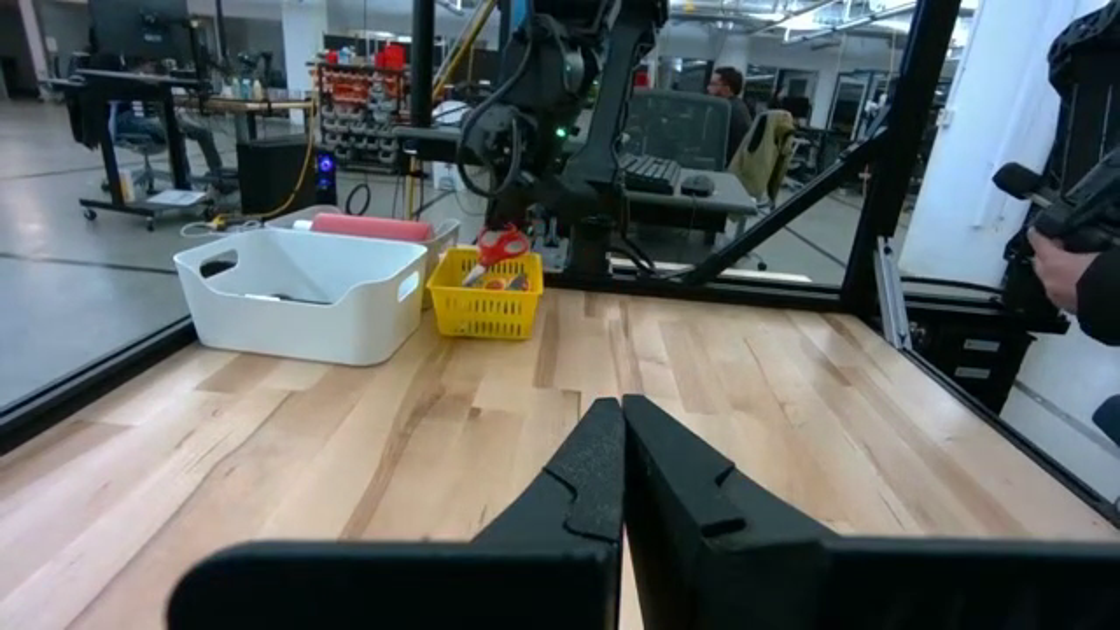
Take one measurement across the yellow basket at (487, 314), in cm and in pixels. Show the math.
Real size ~ 10.7 cm
Edge pixels: (429, 289), (539, 297)
Size in the image = sqrt((539 - 429)**2 + (297 - 289)**2) = 110 px
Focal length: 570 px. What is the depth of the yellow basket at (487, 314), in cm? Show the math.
Depth = focal length * real size / size in the image = 570 * 10.7 / 110 = 55.4 cm
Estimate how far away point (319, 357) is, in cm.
50.1
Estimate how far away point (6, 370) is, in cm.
196.7
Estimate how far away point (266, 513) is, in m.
0.33
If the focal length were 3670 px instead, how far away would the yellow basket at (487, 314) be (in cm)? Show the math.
Depth = focal length * real size / size in the image = 3670 * 10.7 / 110 = 357.0 cm
